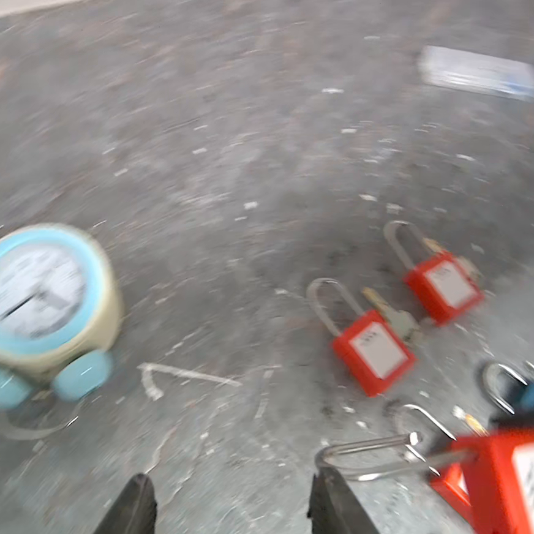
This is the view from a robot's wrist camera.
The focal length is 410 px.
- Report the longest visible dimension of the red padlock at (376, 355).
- I'd say 3.6 inches.
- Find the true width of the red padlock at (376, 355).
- Maybe 1.7 inches.
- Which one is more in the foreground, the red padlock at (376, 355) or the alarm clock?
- The alarm clock is nearer the lens.
